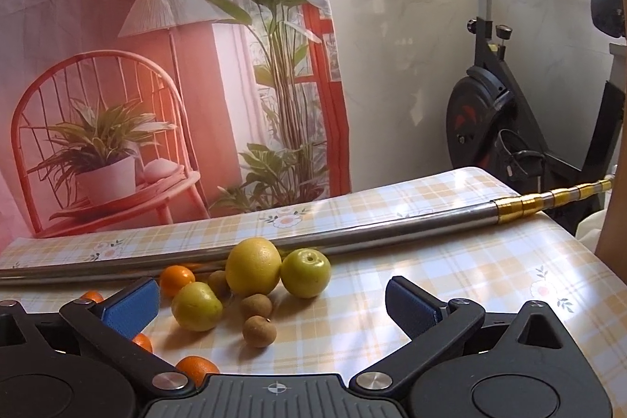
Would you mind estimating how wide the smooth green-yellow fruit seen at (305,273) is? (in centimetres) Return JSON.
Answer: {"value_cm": 4.7}
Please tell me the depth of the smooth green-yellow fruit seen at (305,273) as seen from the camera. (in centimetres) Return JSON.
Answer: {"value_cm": 30.7}
